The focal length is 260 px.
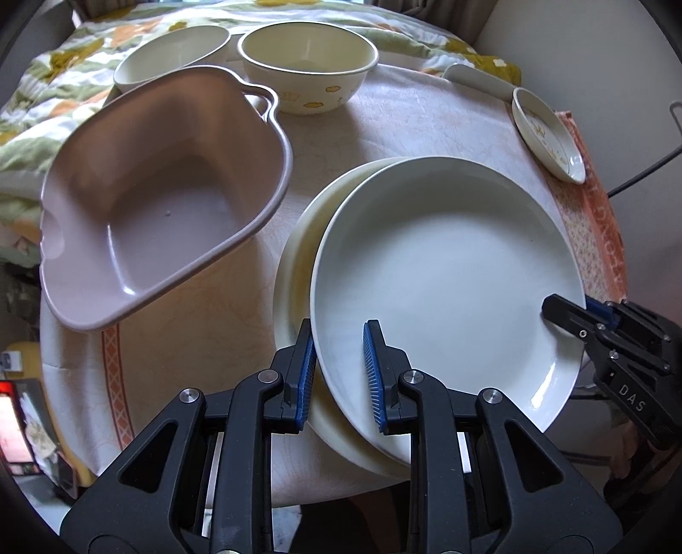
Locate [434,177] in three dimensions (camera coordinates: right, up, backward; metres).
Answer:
(0.054, 0.048, -0.140)

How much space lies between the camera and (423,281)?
0.140 meters

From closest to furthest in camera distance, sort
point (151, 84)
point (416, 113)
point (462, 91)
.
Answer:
point (151, 84)
point (416, 113)
point (462, 91)

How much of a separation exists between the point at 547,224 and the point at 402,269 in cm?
11.5

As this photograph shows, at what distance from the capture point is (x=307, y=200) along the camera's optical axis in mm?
172

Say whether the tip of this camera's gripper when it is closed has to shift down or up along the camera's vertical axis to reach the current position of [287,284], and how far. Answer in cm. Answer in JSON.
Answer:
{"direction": "up", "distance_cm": 2.4}

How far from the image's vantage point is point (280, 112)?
19.2cm

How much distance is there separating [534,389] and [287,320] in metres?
0.155

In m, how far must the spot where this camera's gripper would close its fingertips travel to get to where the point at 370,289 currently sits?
0.026

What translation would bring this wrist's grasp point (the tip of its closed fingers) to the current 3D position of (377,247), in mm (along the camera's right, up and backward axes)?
(19, 42, -7)

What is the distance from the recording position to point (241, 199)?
6.05 inches

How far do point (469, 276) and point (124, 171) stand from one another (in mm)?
247

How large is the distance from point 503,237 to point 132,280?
0.801ft

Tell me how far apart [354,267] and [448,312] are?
6.1 centimetres

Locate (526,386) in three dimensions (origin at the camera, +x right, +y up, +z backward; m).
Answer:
(0.116, -0.078, -0.119)

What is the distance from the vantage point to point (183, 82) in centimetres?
12.1

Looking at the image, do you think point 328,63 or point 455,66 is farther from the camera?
point 455,66

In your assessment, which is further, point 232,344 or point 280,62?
point 280,62

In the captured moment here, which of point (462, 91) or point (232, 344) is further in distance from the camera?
point (462, 91)

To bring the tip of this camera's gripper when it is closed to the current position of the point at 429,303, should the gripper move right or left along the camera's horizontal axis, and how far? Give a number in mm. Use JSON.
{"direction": "right", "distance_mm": 49}

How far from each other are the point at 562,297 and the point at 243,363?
0.198 m

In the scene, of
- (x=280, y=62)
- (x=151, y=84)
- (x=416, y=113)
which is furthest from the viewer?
(x=416, y=113)

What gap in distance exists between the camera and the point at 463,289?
5.62 inches

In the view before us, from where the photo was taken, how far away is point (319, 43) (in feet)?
0.597

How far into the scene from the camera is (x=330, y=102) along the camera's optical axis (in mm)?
174

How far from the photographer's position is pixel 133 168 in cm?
13.9

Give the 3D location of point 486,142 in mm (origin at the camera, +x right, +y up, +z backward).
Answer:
(165, 133, -242)
